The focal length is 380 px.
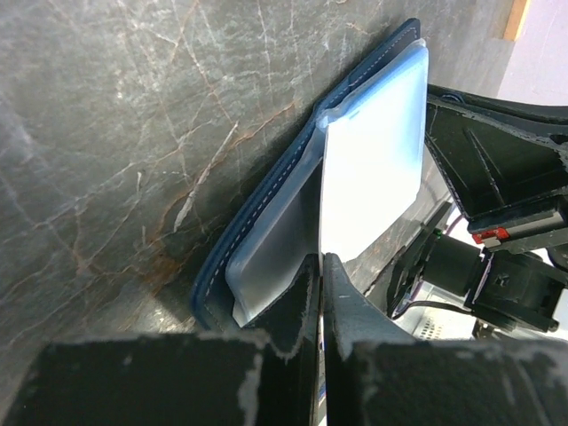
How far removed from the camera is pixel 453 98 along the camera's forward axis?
0.200 meters

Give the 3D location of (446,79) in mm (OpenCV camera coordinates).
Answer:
(123, -101, 278)

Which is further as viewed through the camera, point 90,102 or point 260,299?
point 260,299

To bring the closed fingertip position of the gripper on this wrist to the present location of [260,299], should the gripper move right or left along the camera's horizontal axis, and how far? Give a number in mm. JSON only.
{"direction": "left", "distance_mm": 23}

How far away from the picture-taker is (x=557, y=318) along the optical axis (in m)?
0.354

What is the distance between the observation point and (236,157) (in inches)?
4.56

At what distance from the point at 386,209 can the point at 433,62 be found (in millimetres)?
114

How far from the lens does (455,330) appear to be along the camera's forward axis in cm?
77.0

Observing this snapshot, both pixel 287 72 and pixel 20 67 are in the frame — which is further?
pixel 287 72

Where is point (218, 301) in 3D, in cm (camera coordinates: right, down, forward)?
(-2.0, 2.7, 12.2)

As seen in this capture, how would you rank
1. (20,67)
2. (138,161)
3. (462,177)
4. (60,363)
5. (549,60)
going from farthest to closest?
(549,60)
(462,177)
(138,161)
(20,67)
(60,363)

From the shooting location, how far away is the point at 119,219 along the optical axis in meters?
0.091

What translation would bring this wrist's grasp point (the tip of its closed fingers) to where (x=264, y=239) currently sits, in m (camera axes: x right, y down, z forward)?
(-0.021, -0.011, -0.025)

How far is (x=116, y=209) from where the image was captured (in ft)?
0.294

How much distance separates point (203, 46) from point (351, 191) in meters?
0.094

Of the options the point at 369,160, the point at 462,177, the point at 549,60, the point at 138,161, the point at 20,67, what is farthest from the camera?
the point at 549,60

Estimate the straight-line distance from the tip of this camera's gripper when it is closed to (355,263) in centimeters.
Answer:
11.7

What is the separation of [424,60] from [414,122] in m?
0.030

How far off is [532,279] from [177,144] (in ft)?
1.293

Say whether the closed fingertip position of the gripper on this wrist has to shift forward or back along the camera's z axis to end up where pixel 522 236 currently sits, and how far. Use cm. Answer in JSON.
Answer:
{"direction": "forward", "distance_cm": 4.7}

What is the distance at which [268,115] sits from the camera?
4.74 inches

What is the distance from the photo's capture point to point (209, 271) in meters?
0.119

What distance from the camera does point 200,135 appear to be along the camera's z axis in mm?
101

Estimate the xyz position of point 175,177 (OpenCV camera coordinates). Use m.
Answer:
(-0.027, -0.009, 0.099)

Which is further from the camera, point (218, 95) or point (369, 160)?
point (369, 160)

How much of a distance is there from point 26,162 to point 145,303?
0.166 feet

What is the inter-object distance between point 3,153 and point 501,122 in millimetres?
200
